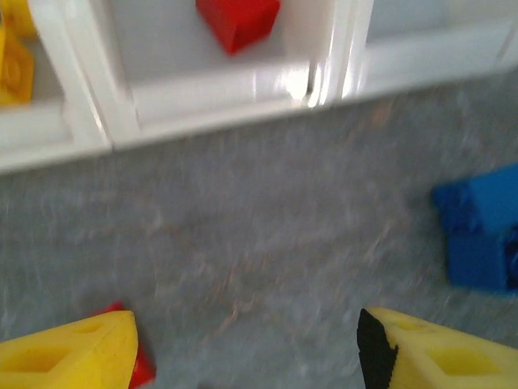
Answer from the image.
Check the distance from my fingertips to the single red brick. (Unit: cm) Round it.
16 centimeters from the fingertips.

